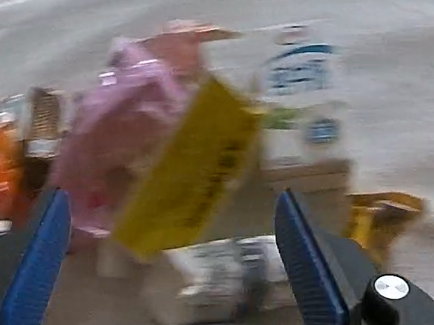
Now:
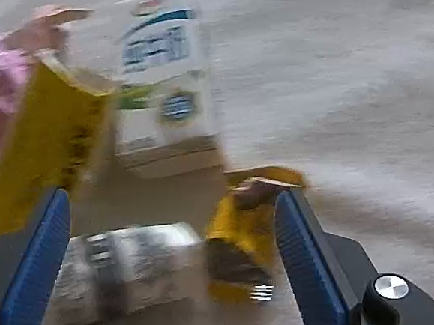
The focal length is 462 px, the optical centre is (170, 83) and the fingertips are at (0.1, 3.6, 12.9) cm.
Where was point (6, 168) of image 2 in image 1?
[159, 171]
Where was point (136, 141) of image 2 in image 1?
[282, 158]
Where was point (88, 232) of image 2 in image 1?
[237, 235]
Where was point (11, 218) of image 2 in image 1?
[151, 217]
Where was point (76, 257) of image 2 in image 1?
[228, 258]
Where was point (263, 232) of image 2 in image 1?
[386, 248]
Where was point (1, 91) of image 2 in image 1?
[149, 97]
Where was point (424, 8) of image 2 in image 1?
out of view
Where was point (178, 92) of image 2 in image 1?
[322, 119]
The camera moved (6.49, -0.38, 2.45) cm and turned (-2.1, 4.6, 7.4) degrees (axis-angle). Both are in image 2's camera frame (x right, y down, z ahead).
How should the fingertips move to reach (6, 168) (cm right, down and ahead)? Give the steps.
In image 1: (159, 171)
Lens distortion: too large to triangulate
Estimated depth ≈ 22.9 cm
Right of the camera ≈ -8.6 cm
Down from the camera ≈ 4.5 cm
From the fingertips = (right, down, depth) - fingertips = (-8.6, 4.5, 22.9) - (0.1, 3.6, 12.9) = (-8.7, 0.9, 10.0) cm
Would closing now pinch that exact spot? no
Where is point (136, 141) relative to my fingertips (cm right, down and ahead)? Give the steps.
In image 1: (282, 158)
Lens distortion: small
Without the rotation = (282, 158) rotated by (2.1, -4.6, -7.4) degrees = (250, 127)
Disparity in x = 250 - 136 = 114 px
Pixels from centre = 250 - 170 = 80 px
Depth = (focal length · move right - pixels from centre · move ahead) / disparity = (462 · 6.49 - 80 · 2.45) / 114 = (2998.38 - 196) / 114 = 2802.38 / 114 = 24.6 cm
Right of the camera = (x - centre x) · depth / focal length = (136 - 170) · 24.6 / 462 = -1.8 cm
Down from the camera = (y - centre y) · depth / focal length = (141 - 83) · 24.6 / 462 = 3.1 cm
From the fingertips = (right, down, depth) - fingertips = (-1.8, 3.1, 24.6) - (0.1, 3.6, 12.9) = (-1.9, -0.5, 11.7) cm
Would closing now pinch that exact spot? no
